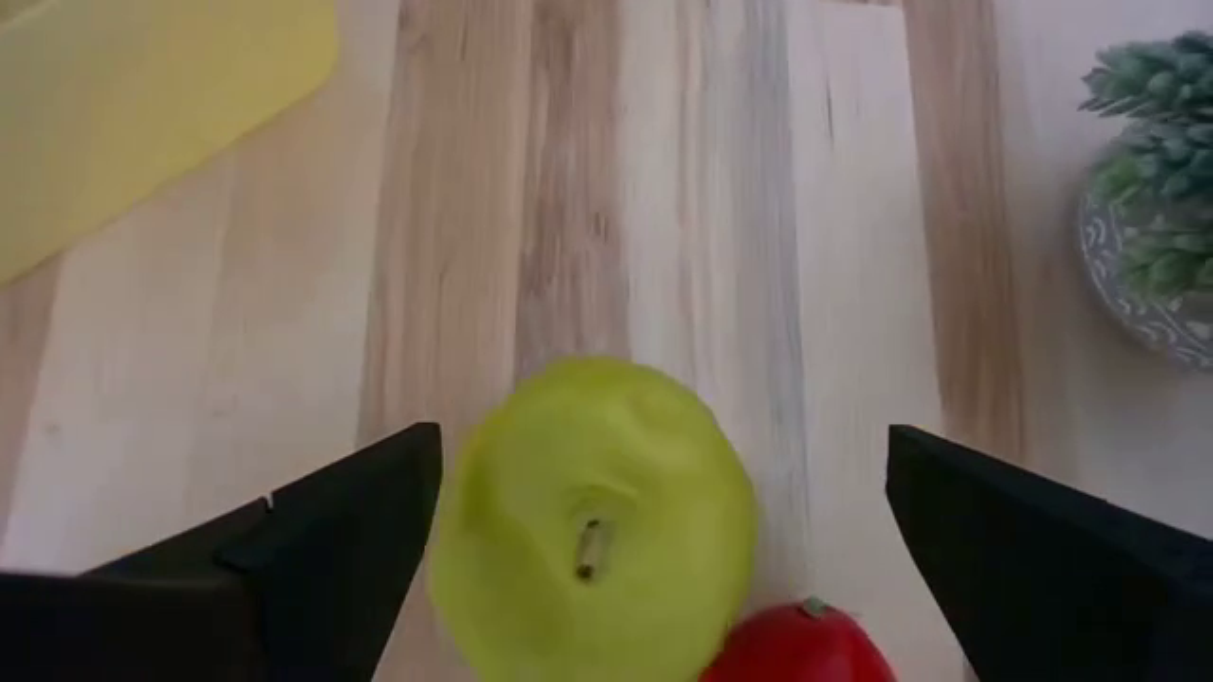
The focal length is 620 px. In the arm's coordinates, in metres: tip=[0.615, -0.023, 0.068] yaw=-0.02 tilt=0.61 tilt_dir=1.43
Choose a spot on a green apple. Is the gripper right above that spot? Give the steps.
Green apple: at (592, 514)
Where the gripper would land: (657, 451)
Error right in the image ≈ -0.012 m
Error up in the image ≈ -0.011 m
Image right, in the arm's axes = (cos(yaw), sin(yaw)) = (cos(-0.02), sin(-0.02)) = (1.000, -0.020)
Image up, in the arm's axes = (-sin(yaw), cos(yaw)) = (0.020, 1.000)
Move = error right * image right + error up * image up = -0.012 * (1.000, -0.020) + (-0.011) * (0.020, 1.000) = (-0.012, -0.011) m
New position = tip + move = (0.615, -0.023) + (-0.012, -0.011) = (0.603, -0.034) m
Length of the move = sqrt((-0.012)^2 + (-0.011)^2) = 0.016 m
Lined up (within 0.02 m)? 0.016 < 0.02, so yes
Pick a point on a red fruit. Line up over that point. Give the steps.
Red fruit: at (806, 648)
Where the gripper would land: (657, 451)
Error right in the image ≈ 0.039 m
Error up in the image ≈ -0.042 m
Image right, in the arm's axes = (cos(yaw), sin(yaw)) = (cos(-0.02), sin(-0.02)) = (1.000, -0.020)
Image up, in the arm's axes = (-sin(yaw), cos(yaw)) = (0.020, 1.000)
Move = error right * image right + error up * image up = 0.039 * (1.000, -0.020) + (-0.042) * (0.020, 1.000) = (0.038, -0.043) m
New position = tip + move = (0.615, -0.023) + (0.038, -0.043) = (0.653, -0.066) m
Length of the move = sqrt(0.038^2 + (-0.043)^2) = 0.057 m
Already lined up (within 0.02 m)? 0.057 >= 0.02, so no
